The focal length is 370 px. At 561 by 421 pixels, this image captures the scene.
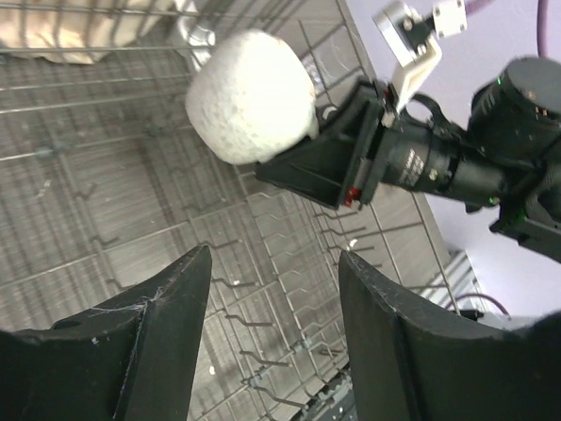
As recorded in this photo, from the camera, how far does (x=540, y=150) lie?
25.9 centimetres

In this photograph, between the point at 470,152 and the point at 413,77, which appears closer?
the point at 413,77

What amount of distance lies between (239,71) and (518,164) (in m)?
0.216

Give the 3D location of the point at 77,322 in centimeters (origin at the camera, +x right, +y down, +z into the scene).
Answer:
(-4.1, 2.2, 7.3)

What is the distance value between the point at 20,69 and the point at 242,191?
28.2cm

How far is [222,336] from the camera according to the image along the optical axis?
44.7 centimetres

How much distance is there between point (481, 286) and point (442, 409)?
3.026 feet

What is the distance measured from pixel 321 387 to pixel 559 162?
0.406 meters

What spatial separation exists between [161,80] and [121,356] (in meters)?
0.472

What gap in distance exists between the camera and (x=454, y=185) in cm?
29.3

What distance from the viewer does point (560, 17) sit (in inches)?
23.80

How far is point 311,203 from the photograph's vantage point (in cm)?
58.8

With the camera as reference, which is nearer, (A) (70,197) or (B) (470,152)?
(B) (470,152)

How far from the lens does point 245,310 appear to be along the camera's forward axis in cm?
47.3

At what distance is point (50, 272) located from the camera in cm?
35.5

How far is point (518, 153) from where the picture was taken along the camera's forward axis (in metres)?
0.264

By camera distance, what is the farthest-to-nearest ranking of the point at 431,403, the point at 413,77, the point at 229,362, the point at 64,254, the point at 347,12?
the point at 347,12 > the point at 229,362 > the point at 64,254 > the point at 413,77 > the point at 431,403

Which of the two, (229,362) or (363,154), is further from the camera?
(229,362)

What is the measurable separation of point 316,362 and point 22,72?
499 millimetres

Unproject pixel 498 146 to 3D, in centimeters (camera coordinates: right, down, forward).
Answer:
(15.8, -4.6, 26.6)

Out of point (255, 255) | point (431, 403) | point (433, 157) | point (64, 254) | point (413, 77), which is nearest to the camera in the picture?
point (431, 403)

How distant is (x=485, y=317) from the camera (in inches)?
21.58

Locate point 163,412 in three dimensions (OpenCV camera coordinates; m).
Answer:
(-0.029, 0.050, 0.089)
